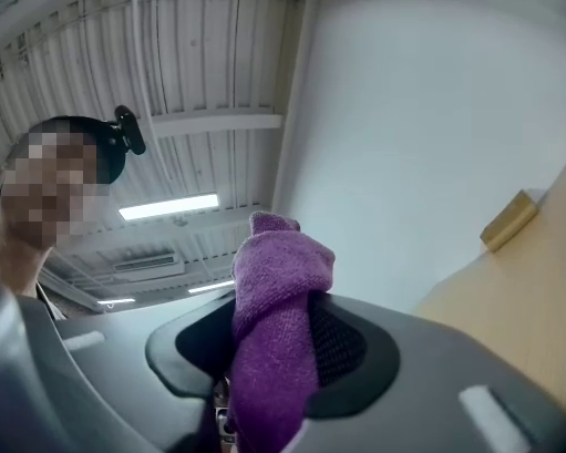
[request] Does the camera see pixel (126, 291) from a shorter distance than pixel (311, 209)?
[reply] no
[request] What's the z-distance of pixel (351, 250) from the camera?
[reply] about 134 cm
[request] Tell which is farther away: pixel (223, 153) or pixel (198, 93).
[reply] pixel (223, 153)
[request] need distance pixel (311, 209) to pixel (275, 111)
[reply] about 120 cm
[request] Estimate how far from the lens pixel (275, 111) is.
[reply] about 165 cm
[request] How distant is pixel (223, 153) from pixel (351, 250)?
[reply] about 184 cm
